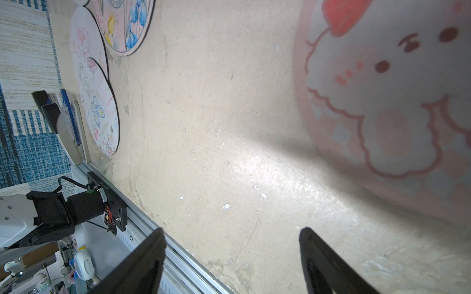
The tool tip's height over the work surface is 0.069 m.
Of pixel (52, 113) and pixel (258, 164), pixel (258, 164) is lower.
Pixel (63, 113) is 0.028 m above the work surface.
